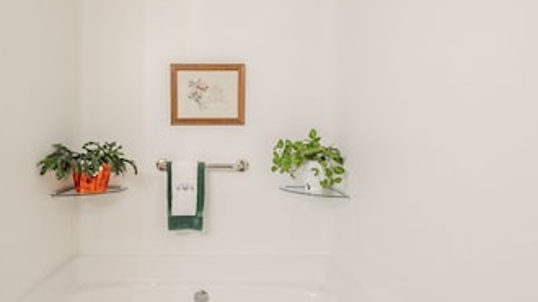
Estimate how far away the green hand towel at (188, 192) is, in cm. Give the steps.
Endpoints: (185, 162), (185, 230)
Physical size ~ 35.5 cm
Size in pixels = 230 - 162 = 68 px
Focal length ~ 370 px
Depth = focal length * physical size / size in pixels = 370 * 35.5 / 68 = 193.2 cm
